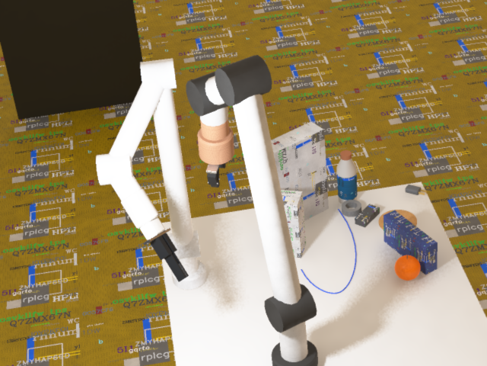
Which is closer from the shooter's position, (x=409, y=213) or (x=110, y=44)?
(x=409, y=213)

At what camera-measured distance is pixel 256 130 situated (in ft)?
7.672

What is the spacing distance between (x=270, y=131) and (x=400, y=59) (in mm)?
779

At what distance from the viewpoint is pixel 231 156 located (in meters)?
2.582

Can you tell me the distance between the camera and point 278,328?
8.314 feet

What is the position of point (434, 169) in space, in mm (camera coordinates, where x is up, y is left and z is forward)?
(51, -728, 4341)

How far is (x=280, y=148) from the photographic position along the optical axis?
2921 millimetres

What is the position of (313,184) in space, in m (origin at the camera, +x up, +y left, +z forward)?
(-0.003, -0.186, 3.043)

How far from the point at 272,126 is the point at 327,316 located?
2.008 m

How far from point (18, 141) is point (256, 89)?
2658mm

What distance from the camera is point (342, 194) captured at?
3.113 meters

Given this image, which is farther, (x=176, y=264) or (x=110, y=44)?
(x=110, y=44)

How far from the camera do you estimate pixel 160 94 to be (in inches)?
100.13

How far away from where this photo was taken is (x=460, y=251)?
3930mm

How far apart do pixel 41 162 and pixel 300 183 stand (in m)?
1.887

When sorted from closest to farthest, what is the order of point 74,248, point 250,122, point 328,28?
1. point 250,122
2. point 74,248
3. point 328,28

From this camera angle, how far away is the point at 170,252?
2516 millimetres

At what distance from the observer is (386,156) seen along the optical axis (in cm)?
444.1

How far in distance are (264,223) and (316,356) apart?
15.02 inches

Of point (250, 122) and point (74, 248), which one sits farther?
point (74, 248)

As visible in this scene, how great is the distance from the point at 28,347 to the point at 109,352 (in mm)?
279

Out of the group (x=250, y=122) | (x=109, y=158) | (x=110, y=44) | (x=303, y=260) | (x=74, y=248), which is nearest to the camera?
(x=250, y=122)

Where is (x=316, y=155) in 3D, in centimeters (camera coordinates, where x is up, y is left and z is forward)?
(7.3, -19.2, 300.1)
